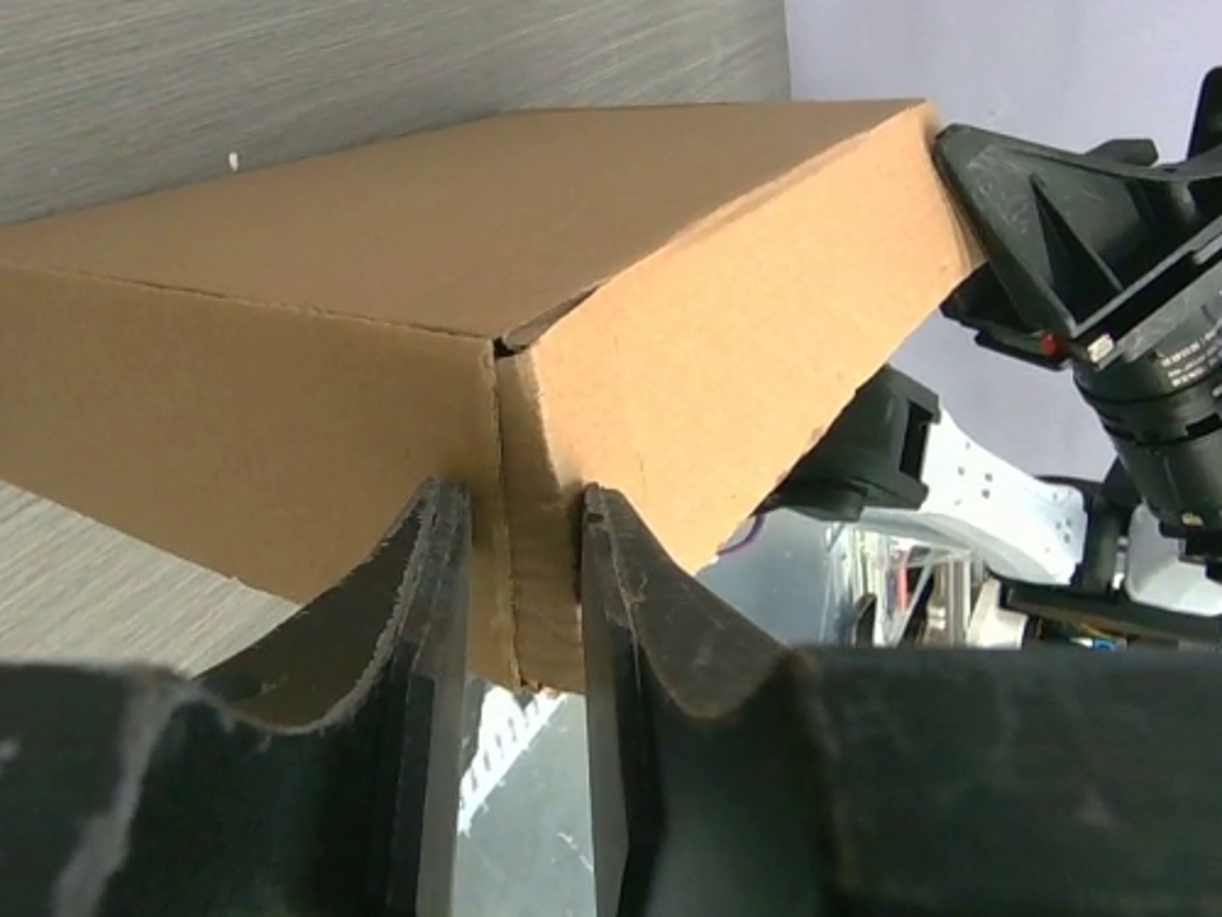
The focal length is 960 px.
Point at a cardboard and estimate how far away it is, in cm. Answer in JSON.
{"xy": [531, 304], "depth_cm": 14.1}
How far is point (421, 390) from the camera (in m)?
0.138
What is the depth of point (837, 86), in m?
0.741
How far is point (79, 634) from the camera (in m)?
0.284
